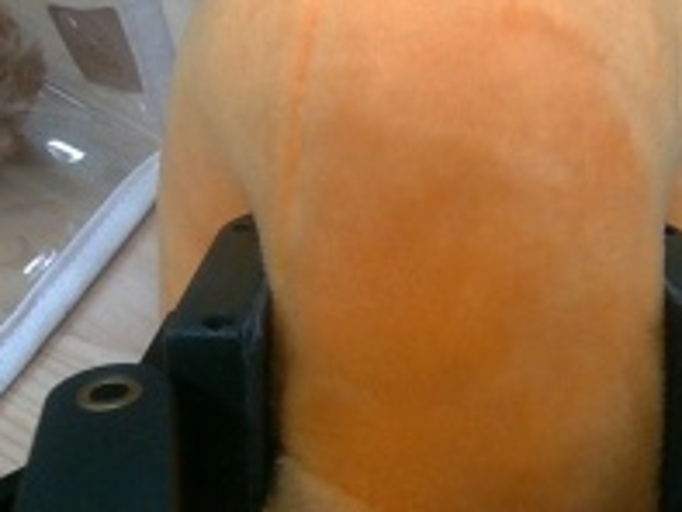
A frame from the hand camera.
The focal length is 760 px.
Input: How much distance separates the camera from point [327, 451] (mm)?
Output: Approx. 81 mm
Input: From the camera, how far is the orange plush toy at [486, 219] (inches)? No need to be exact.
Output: Approx. 3 in
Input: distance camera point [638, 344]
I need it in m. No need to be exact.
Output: Approx. 0.08 m
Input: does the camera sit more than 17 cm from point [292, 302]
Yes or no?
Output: No
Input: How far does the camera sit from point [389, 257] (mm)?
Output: Approx. 76 mm
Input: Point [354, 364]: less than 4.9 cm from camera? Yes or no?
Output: No
